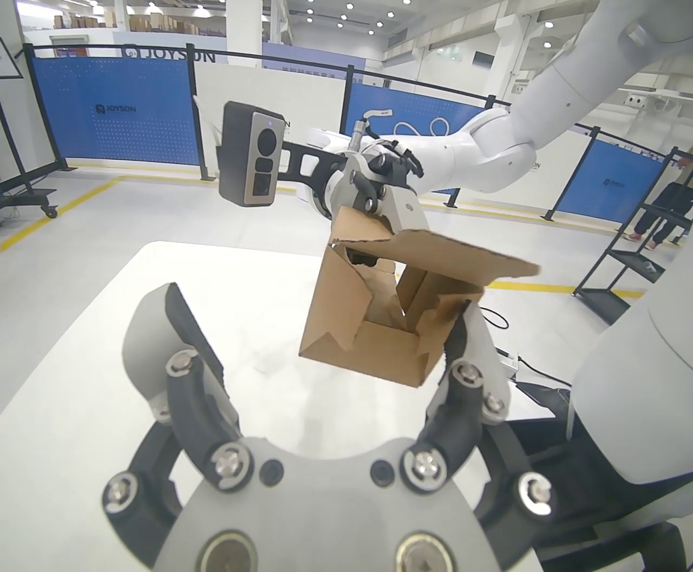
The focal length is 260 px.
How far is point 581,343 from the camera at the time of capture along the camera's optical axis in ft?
4.83

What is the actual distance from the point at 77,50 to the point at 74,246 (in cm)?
220.4

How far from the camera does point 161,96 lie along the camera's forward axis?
91.39 inches

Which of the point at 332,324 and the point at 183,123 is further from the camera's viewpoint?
the point at 183,123

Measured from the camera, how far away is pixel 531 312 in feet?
5.42

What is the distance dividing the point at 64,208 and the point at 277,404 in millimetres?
2745

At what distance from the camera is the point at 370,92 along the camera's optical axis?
2.44 m

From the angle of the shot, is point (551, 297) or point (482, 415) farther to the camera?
point (551, 297)

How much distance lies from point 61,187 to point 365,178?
344.8 centimetres

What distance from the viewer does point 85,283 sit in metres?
1.31

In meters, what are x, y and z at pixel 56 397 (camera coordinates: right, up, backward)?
(-0.334, -0.129, -0.289)

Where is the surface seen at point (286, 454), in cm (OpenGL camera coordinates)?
(-1.1, -4.0, -6.2)

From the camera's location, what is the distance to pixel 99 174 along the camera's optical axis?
263.4 centimetres

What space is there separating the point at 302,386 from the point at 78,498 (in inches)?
10.21

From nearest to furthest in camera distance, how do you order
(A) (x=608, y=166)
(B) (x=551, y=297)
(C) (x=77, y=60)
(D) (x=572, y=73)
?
1. (D) (x=572, y=73)
2. (B) (x=551, y=297)
3. (C) (x=77, y=60)
4. (A) (x=608, y=166)

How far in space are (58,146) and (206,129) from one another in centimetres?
163.4

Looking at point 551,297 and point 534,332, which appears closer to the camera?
point 534,332

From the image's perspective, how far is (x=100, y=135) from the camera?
247.2cm

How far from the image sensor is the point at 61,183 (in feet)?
7.63

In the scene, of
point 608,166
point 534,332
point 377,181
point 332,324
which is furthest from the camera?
point 608,166

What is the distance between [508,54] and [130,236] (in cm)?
537.1

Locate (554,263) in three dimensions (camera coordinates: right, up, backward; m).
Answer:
(2.054, 0.252, -2.291)

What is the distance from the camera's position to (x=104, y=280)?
134.7cm
